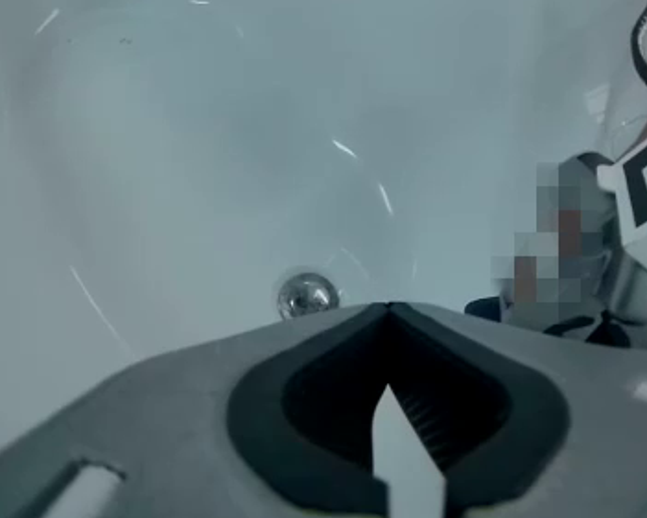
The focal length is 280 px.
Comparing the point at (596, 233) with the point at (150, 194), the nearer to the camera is the point at (596, 233).
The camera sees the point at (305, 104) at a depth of 354 mm.
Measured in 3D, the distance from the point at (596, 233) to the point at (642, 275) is 28 mm.
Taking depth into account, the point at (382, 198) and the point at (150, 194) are 293 mm apart.
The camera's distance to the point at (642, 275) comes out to 68 mm.
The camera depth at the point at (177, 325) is 306 mm.
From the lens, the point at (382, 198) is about 344 mm away.
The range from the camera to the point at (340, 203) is 353 mm.
